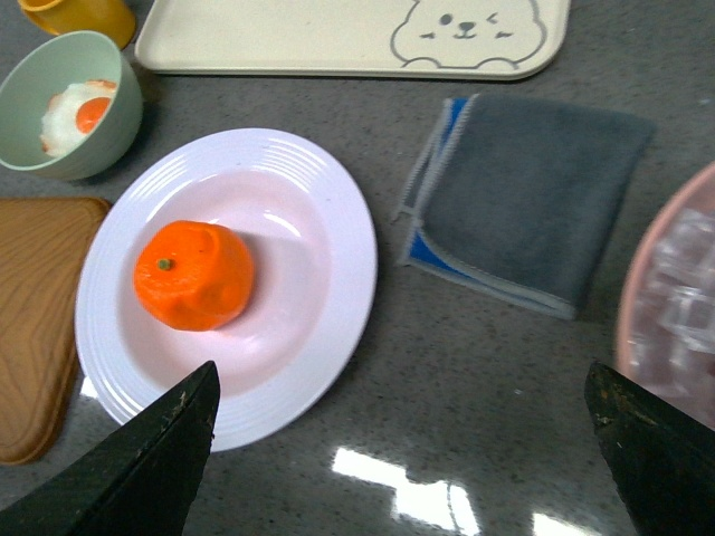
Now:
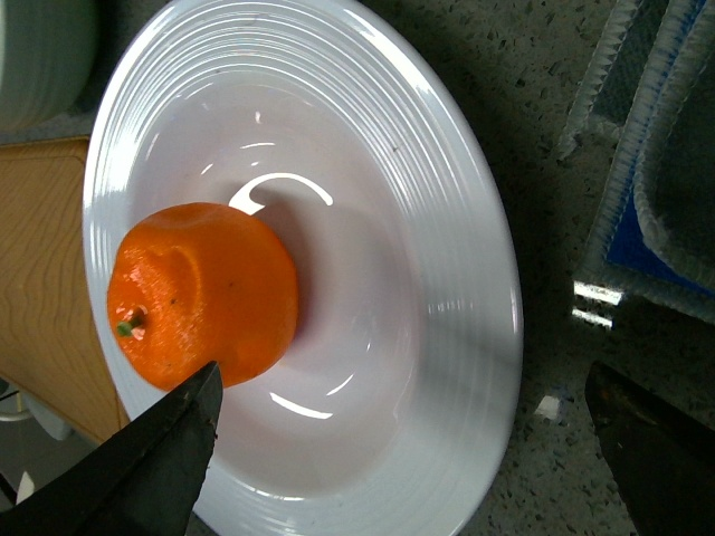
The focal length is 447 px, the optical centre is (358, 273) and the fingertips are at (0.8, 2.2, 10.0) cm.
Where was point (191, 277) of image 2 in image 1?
[213, 243]
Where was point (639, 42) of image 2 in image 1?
[419, 179]
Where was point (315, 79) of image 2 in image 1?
[292, 174]
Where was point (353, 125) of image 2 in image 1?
[307, 192]
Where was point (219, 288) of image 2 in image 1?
[225, 254]
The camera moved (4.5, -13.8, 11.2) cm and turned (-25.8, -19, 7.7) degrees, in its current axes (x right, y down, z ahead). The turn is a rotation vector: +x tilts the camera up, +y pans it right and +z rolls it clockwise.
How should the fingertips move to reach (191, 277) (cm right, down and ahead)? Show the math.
Match in image 1: (213, 243)
Lens distortion: small
Corrected for the turn = (213, 243) rotated by (25.8, 19, -7.7) degrees = (342, 38)
Parallax in y = 38 − 277 = -239 px
Pixels from centre = 38 − 273 = -235 px
Depth = (focal length × move down − pixels from centre × move ahead) / parallax = (447 × (-13.8) − (-235) × 11.2) / (-239) = (-6168.6 − (-2632)) / (-239) = -3536.6 / (-239) = 14.8 cm
Right of the camera = (x − centre x) × depth / focal length = (191 − 358) × 14.8 / 447 = -5.5 cm
Down from the camera = (y − centre y) × depth / focal length = (277 − 273) × 14.8 / 447 = 0.1 cm
Offset = (right, down, depth) − fingertips = (-5.5, 0.1, 14.8) − (0.8, 2.2, 10.0) = (-6.3, -2.1, 4.8) cm
Would the fingertips close on that exact spot? no
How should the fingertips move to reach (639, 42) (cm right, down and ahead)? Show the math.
Match in image 1: (419, 179)
Lens distortion: small
Corrected for the turn = (419, 179) rotated by (25.8, 19, -7.7) degrees = (589, -128)
Parallax in y = -128 − 42 = -170 px
Pixels from centre = -128 − 273 = -401 px
Depth = (focal length × move down − pixels from centre × move ahead) / parallax = (447 × (-13.8) − (-401) × 11.2) / (-170) = (-6168.6 − (-4491.2)) / (-170) = -1677.4 / (-170) = 9.9 cm
Right of the camera = (x − centre x) × depth / focal length = (639 − 358) × 9.9 / 447 = 6.2 cm
Down from the camera = (y − centre y) × depth / focal length = (42 − 273) × 9.9 / 447 = -5.1 cm
Offset = (right, down, depth) − fingertips = (6.2, -5.1, 9.9) − (0.8, 2.2, 10.0) = (5.4, -7.3, -0.1) cm
Would the fingertips close on that exact spot? no
